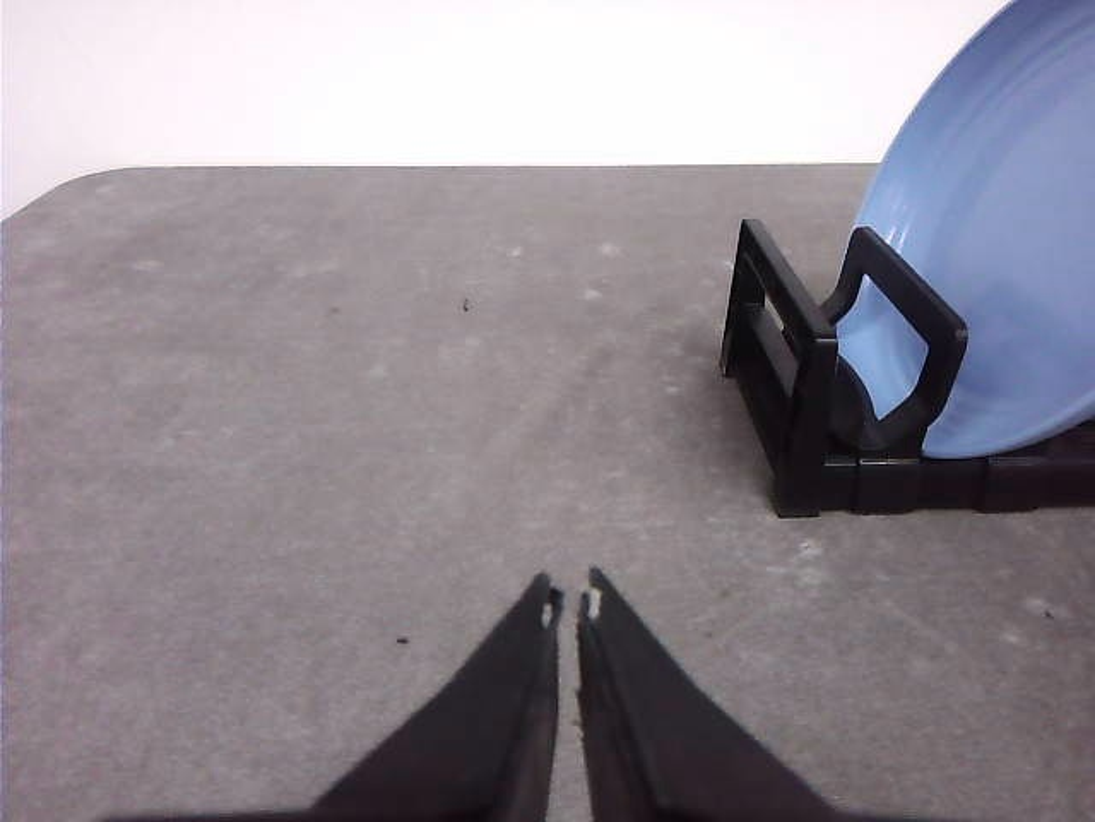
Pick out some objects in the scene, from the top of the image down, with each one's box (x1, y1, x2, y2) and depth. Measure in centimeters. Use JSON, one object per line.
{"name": "blue plate", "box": [838, 0, 1095, 459], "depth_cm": 35.6}
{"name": "black dish rack", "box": [720, 219, 1095, 517], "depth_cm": 29.3}

